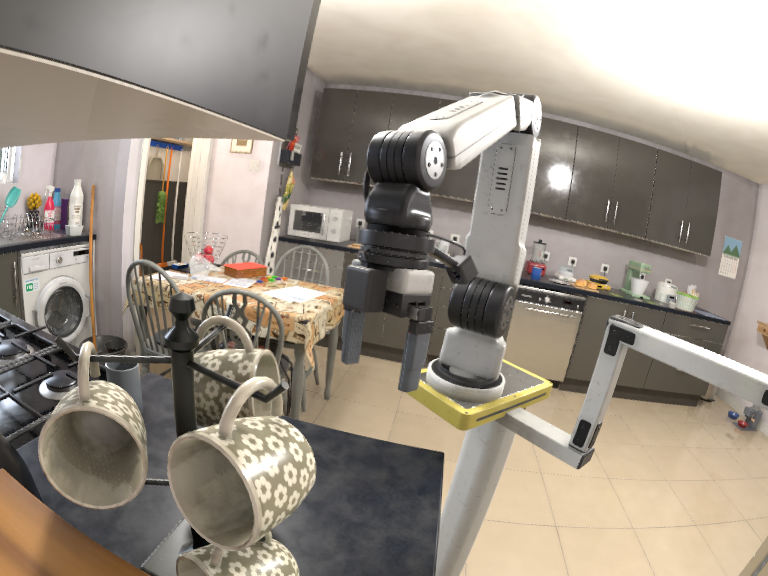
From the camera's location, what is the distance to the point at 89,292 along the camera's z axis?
7.225 feet

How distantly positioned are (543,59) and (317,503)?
103.64 inches

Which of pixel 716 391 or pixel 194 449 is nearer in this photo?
pixel 194 449

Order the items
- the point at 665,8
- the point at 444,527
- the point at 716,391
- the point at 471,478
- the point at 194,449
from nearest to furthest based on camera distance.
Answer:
1. the point at 194,449
2. the point at 471,478
3. the point at 444,527
4. the point at 665,8
5. the point at 716,391

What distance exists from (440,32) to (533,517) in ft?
8.918

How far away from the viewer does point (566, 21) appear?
155.0cm

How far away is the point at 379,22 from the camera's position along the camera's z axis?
202.6cm

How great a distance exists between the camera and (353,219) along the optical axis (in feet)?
12.221

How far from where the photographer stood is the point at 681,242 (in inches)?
114.89

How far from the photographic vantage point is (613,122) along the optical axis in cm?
292.5

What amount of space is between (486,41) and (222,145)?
83.30 inches

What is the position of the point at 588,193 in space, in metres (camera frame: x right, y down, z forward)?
(1.741, -0.804, 3.012)

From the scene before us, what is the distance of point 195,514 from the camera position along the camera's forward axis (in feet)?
0.764

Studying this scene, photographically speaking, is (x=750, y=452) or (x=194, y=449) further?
(x=750, y=452)

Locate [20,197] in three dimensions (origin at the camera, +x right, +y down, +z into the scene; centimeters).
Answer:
(-254.5, -63.4, 190.4)

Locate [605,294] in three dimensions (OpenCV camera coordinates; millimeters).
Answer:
(1798, 53, 2884)

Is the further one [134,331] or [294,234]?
[294,234]

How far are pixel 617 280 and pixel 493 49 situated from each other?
2475 mm

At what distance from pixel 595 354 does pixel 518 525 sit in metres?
1.922

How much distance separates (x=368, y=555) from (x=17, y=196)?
2.826 metres

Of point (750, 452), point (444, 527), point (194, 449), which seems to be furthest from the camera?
point (750, 452)

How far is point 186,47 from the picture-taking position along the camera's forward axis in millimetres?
141

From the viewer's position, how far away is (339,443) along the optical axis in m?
0.618
